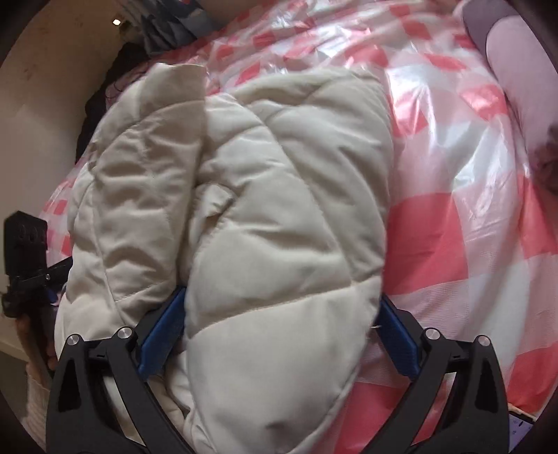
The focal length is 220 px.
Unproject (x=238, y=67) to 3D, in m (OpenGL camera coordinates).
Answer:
(-0.095, 0.384, -0.411)

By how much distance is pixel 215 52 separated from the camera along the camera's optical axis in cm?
44.2

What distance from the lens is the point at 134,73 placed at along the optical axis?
0.59 meters

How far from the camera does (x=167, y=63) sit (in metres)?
0.61

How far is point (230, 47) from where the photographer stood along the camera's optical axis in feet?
1.41

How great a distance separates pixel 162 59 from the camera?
614 millimetres

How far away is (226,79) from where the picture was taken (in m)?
0.40

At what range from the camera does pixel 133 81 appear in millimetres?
583

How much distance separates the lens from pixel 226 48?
1.414 ft

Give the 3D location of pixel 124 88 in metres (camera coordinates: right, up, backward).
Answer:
(-0.641, 0.579, -0.589)

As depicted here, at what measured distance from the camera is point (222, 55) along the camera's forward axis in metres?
0.43
